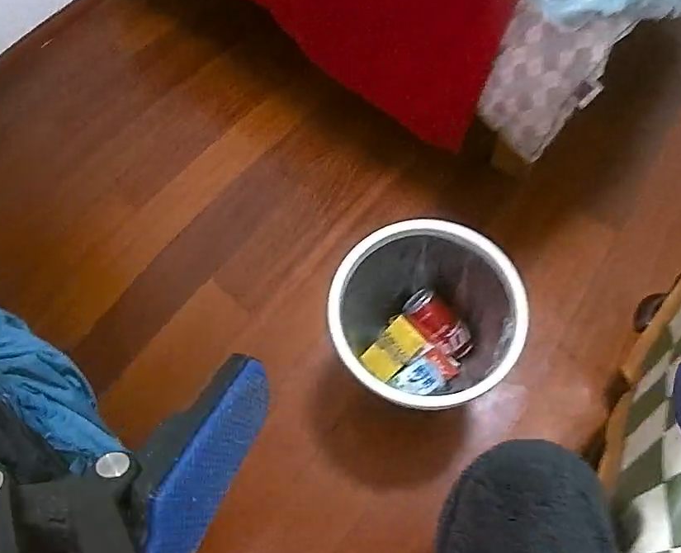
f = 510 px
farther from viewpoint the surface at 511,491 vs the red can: the red can
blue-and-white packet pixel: 423,379
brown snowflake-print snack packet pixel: brown snowflake-print snack packet not found
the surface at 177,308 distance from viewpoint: 36 inches
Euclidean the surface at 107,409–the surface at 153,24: 42 inches
